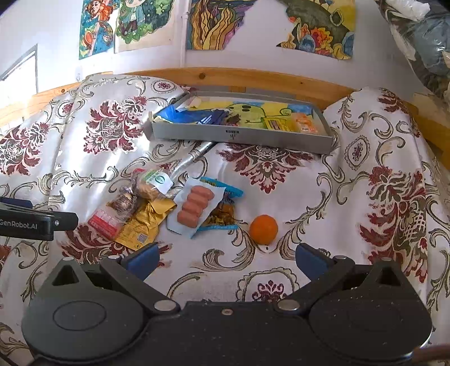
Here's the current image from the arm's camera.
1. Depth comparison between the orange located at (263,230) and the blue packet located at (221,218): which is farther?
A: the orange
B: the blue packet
B: the blue packet
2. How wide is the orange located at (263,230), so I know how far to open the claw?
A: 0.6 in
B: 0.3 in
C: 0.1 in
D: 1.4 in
D: 1.4 in
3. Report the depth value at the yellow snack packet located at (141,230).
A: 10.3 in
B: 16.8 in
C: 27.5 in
A: 10.3 in
